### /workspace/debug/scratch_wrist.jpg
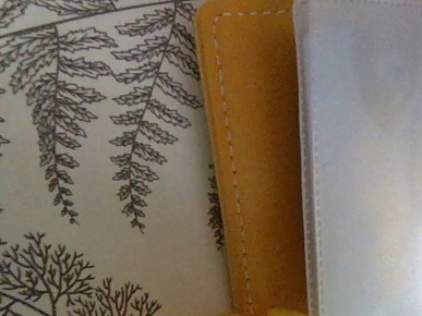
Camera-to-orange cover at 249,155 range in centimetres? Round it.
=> 9 centimeters
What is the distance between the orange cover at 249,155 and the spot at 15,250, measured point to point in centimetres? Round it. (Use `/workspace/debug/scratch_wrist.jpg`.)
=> 5 centimeters
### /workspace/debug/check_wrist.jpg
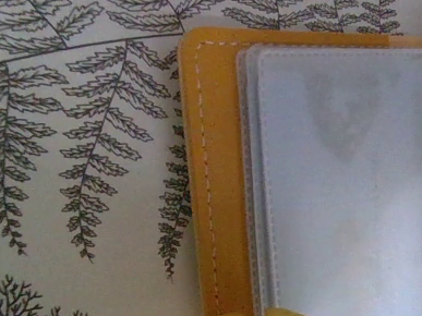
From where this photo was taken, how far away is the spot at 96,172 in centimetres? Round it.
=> 9 centimeters
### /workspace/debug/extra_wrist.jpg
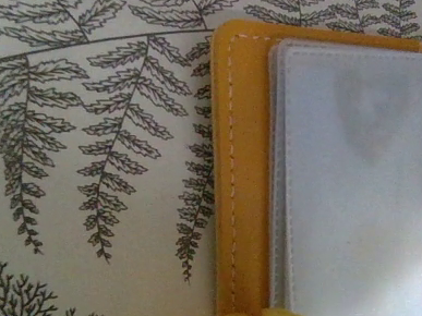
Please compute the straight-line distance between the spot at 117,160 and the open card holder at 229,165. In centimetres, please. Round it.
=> 2 centimeters
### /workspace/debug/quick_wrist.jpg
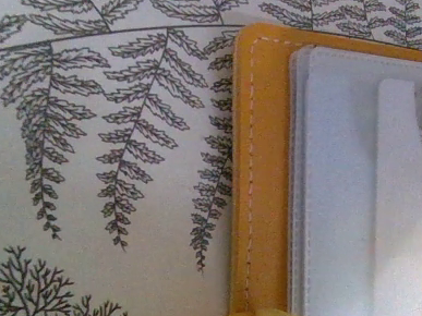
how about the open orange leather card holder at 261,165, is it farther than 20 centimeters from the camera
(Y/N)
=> N
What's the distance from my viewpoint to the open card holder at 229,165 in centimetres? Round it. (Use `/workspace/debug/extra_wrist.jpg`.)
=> 9 centimeters
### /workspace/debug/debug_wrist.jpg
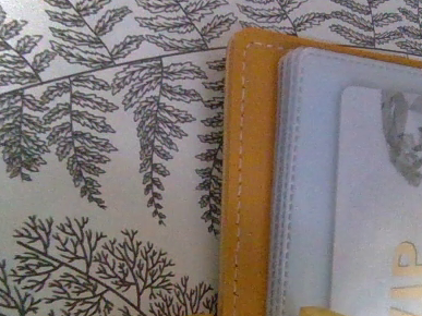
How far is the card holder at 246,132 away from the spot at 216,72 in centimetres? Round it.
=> 2 centimeters
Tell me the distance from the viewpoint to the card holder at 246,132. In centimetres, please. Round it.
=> 9 centimeters
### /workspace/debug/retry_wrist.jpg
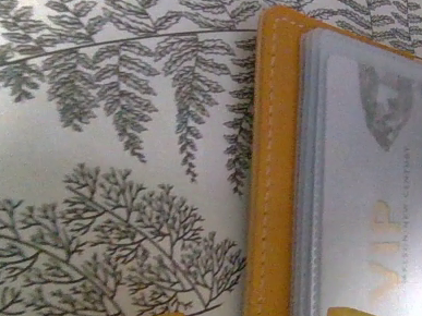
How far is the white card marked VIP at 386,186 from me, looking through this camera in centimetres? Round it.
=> 11 centimeters
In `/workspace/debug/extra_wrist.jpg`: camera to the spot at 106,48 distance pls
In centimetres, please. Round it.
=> 9 centimeters
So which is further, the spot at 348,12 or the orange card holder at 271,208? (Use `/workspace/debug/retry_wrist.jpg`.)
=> The spot at 348,12
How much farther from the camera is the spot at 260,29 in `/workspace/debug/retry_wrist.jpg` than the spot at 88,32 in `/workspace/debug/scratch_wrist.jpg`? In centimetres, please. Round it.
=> 2 centimeters
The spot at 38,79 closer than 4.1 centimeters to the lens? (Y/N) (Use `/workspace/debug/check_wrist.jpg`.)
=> N
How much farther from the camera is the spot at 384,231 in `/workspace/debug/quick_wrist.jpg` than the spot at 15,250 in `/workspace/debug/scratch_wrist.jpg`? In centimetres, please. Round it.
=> 2 centimeters
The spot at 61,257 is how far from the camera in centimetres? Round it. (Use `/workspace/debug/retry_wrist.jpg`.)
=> 9 centimeters
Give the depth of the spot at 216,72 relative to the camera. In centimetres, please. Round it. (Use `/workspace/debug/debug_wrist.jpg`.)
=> 10 centimeters
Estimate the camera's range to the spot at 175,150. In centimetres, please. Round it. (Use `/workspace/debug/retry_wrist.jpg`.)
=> 10 centimeters
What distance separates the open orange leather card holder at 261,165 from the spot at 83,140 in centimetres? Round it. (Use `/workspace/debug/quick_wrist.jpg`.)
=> 4 centimeters
